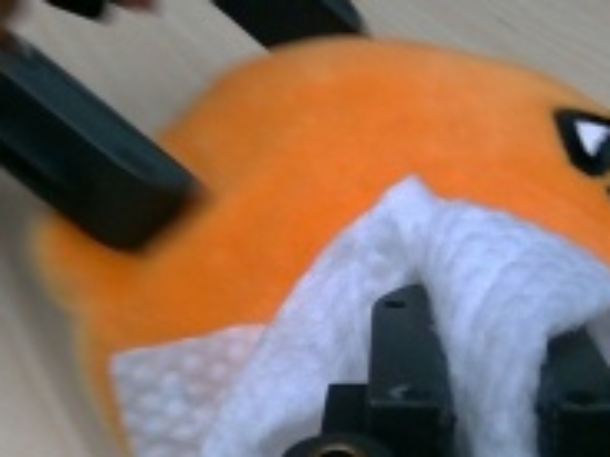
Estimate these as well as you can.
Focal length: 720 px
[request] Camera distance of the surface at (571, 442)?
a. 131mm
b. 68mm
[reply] b
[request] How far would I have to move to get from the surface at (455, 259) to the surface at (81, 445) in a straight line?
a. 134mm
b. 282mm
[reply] a
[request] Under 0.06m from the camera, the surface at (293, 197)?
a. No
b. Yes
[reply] a
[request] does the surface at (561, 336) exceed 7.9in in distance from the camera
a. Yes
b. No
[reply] b
